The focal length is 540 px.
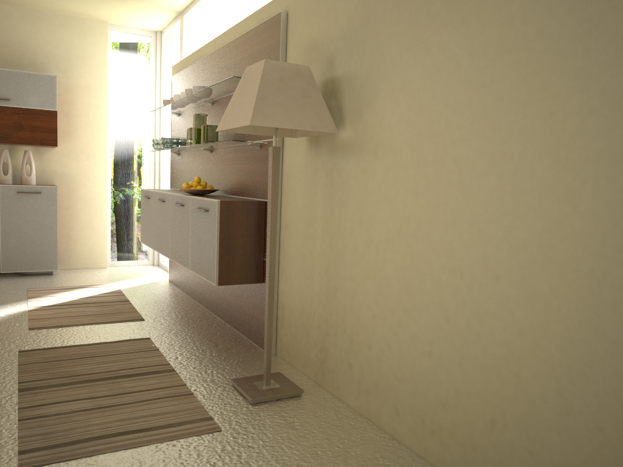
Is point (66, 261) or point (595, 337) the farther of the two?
point (66, 261)

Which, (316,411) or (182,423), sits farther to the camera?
(316,411)

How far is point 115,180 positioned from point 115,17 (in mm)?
1925

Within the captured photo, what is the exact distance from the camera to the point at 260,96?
104 inches

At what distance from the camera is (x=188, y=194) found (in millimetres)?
4460

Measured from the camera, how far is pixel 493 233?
1.99 m

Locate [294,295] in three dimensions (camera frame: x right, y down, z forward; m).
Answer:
(-0.11, 0.39, 3.41)

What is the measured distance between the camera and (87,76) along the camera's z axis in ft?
21.1

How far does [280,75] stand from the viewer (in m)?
2.72

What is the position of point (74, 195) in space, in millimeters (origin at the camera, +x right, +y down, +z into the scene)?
(-2851, -458, 6492)

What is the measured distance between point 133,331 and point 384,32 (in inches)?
112

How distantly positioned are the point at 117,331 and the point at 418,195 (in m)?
2.73

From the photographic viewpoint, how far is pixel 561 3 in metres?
1.73

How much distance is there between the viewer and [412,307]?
7.85 ft

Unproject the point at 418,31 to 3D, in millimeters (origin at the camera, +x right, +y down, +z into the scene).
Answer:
(463, -875, 2340)

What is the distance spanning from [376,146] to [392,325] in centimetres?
86

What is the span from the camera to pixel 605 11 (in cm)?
160

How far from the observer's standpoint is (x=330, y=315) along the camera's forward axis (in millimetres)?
3021

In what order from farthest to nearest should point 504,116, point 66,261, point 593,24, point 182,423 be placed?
point 66,261
point 182,423
point 504,116
point 593,24

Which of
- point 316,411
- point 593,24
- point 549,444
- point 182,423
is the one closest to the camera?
point 593,24

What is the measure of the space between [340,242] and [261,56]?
1.58 metres

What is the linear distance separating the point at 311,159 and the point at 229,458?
170 centimetres
